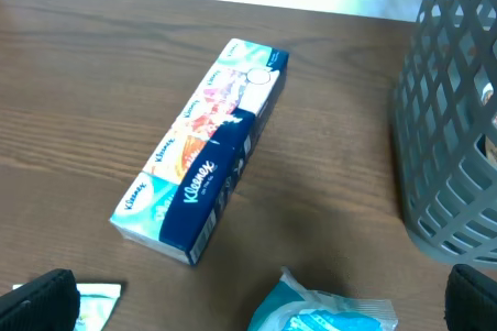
Query: Does hugging the right side of the frame give more or less clearance from the pale green packet @ column 108, row 295 than hugging the left side?
Options: less | more
Result: more
Query: Would the pale green packet @ column 108, row 295 be left of centre in a horizontally flipped copy of this image?
Options: yes | no
Result: no
